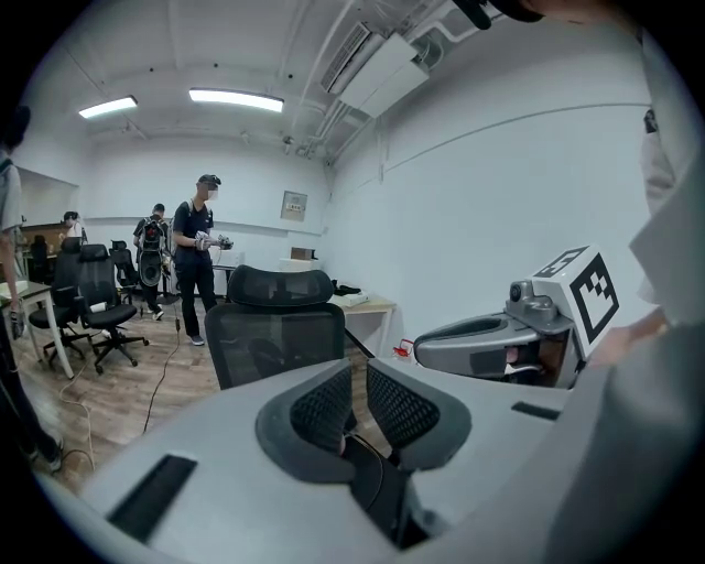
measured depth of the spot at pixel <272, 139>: 2.27 meters.
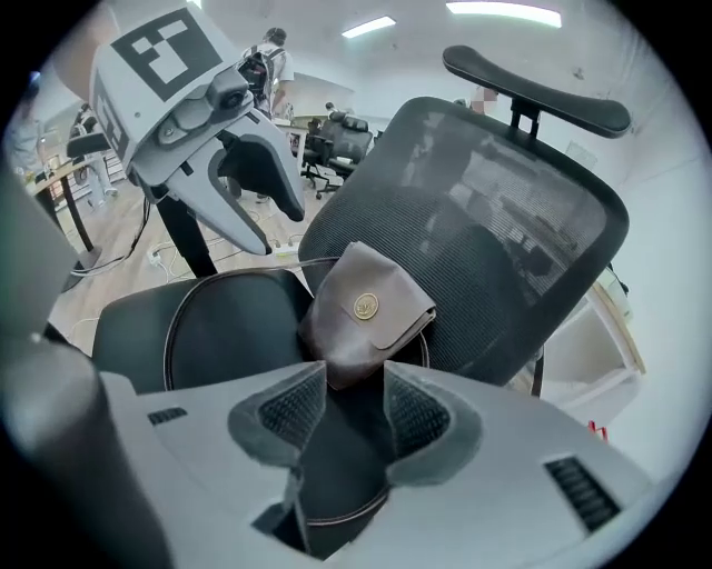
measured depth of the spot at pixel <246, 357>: 0.23 meters.
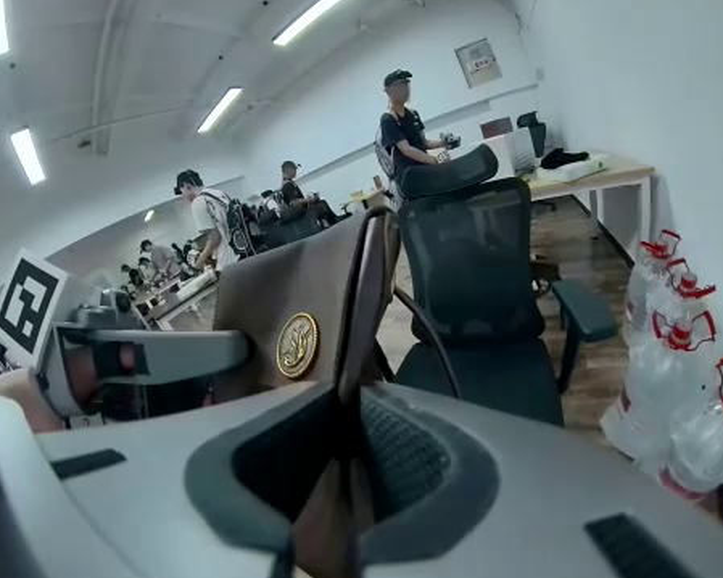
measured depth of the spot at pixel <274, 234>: 2.79 meters.
